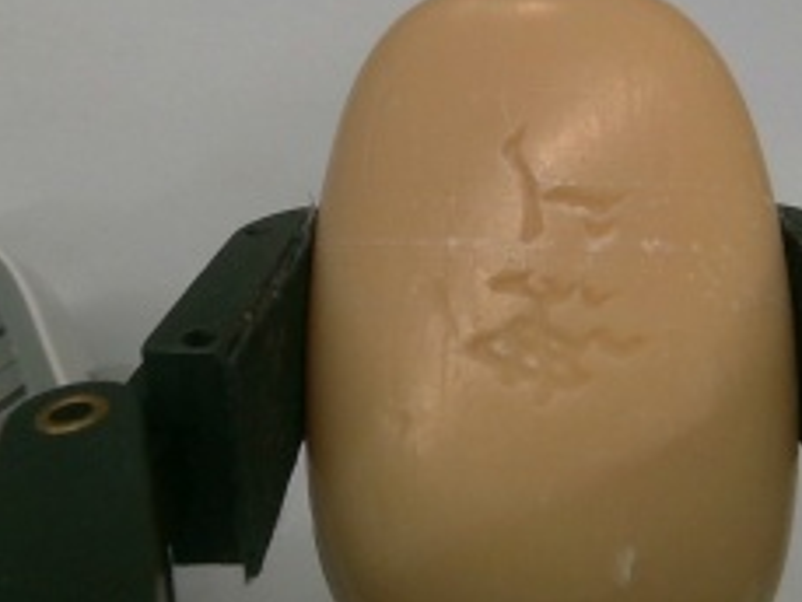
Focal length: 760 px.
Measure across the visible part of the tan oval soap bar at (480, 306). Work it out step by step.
Real size ≈ 5.1 cm
Opposite edges: (313, 306), (786, 306)
Apparent size = 786 − 313 = 473 px
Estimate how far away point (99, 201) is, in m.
0.235
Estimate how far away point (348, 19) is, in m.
0.276
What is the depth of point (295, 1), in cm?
28.1
